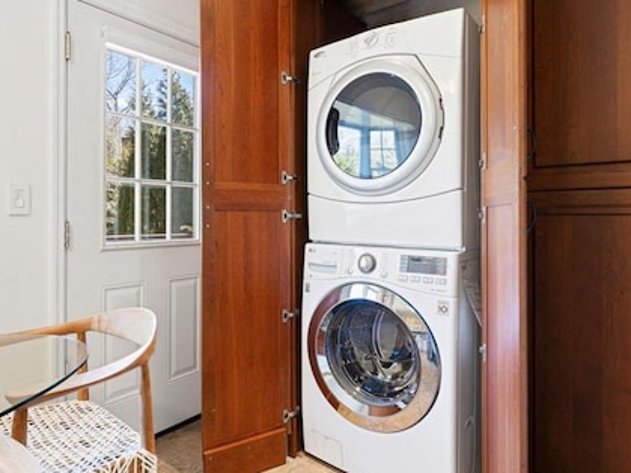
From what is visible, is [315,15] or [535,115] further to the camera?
[315,15]

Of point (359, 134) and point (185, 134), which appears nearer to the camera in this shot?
point (359, 134)

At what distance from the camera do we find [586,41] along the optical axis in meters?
1.62

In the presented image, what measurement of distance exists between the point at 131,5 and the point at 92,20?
0.77 ft

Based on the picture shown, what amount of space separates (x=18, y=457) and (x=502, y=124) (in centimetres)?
136

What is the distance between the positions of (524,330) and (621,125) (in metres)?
0.86

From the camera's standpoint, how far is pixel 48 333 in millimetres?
1420

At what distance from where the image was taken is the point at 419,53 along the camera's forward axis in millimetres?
1668

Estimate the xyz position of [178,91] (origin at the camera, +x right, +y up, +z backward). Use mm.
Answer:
(-738, 781, -2256)

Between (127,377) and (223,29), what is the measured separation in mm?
1641

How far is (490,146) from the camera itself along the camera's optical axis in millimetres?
1427

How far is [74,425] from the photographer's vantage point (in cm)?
132

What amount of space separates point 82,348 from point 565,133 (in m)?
1.77

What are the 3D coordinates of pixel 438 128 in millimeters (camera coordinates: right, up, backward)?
(435, 393, -1643)

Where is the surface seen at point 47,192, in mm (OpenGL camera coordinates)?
(-1092, 179, -1673)

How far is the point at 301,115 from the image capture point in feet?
6.59

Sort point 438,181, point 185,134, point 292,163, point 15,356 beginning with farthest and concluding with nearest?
point 185,134 → point 292,163 → point 438,181 → point 15,356

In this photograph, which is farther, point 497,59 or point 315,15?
point 315,15

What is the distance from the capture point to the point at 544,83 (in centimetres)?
171

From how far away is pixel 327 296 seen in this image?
6.18 feet

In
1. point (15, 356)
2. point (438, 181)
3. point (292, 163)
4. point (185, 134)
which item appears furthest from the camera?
point (185, 134)

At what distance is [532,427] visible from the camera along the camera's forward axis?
183 cm

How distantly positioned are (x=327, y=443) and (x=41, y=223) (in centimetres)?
148
